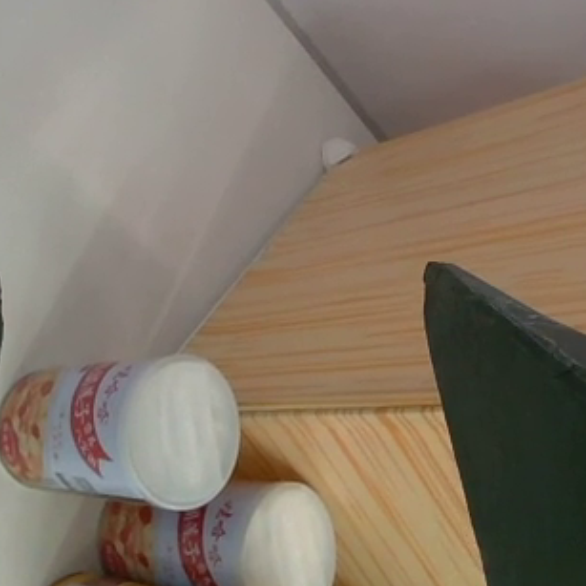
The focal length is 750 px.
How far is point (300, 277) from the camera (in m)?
0.480
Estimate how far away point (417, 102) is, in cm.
70.1
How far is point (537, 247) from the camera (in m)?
0.359
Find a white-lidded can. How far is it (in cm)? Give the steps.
Position in the image: (132, 430)
Endpoints: (118, 363), (118, 495)
Size in pixels = 495 - 363 = 132 px
Physical size: about 5.7 cm
Distance from the camera = focal length * physical size / size in pixels = 750 * 5.7 / 132 = 32.4 cm
